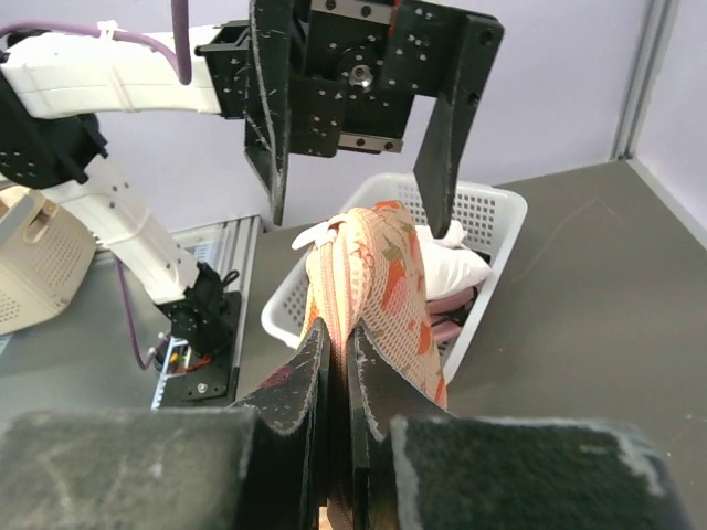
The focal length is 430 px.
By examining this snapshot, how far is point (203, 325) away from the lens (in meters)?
0.614

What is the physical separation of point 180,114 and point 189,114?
0.015 m

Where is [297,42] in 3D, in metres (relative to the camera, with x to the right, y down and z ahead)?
(-0.031, -0.127, 0.242)

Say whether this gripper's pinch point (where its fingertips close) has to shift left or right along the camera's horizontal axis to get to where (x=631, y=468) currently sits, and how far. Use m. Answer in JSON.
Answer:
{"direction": "right", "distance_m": 0.024}

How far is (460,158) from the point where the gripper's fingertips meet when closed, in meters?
0.142

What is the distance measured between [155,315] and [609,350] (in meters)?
0.719

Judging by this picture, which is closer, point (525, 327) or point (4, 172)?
point (4, 172)

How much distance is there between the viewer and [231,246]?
33.63 inches

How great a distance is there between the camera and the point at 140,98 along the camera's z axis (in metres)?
0.359

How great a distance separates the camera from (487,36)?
0.235 m

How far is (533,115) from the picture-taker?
0.781 m

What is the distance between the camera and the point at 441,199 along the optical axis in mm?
244

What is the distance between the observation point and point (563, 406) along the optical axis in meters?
0.515

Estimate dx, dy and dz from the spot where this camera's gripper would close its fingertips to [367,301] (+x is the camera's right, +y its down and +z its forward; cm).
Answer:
(0.8, -0.9, 0.0)

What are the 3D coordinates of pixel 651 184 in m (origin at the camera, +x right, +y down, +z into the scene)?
(0.515, -0.145, 0.740)

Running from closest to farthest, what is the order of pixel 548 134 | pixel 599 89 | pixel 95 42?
pixel 95 42 → pixel 599 89 → pixel 548 134

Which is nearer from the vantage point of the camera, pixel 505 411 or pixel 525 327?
pixel 505 411

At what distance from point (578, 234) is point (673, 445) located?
0.337m

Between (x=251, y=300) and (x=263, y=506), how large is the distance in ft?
2.399

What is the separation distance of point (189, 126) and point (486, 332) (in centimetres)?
61.0

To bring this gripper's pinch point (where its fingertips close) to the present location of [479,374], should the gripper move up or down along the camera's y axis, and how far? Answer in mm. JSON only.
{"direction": "down", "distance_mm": 119}

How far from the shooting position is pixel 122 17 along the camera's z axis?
0.633m

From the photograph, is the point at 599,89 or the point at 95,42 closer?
the point at 95,42

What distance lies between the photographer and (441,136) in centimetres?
25.2

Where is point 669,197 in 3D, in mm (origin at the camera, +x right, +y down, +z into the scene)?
(526, -119, 711)

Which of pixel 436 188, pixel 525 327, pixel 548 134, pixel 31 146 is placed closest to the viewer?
pixel 436 188

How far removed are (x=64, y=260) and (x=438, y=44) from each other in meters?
0.829
